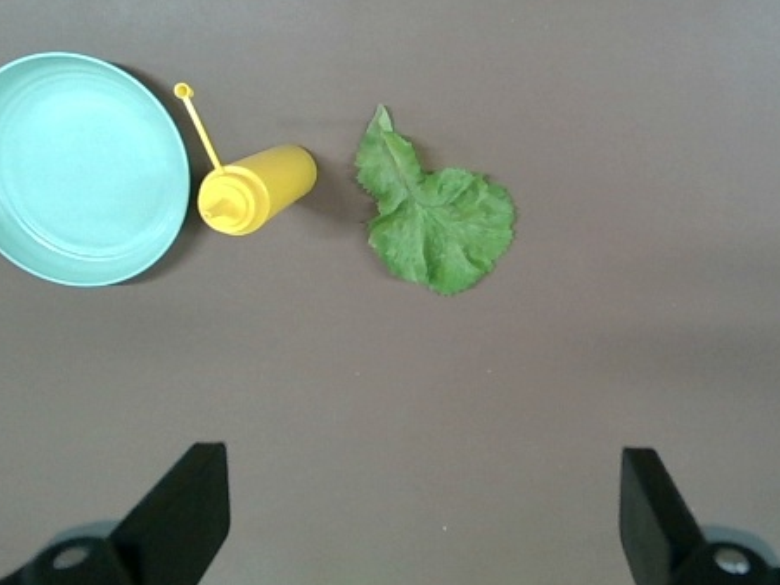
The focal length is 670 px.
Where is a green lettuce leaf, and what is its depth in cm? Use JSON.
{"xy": [441, 229], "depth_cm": 57.7}
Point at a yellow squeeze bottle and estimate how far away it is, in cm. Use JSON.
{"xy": [246, 191], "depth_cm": 43.3}
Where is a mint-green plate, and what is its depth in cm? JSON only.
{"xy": [73, 168], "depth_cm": 57.8}
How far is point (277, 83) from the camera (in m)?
0.56
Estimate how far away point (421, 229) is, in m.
0.57
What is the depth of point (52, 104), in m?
0.57
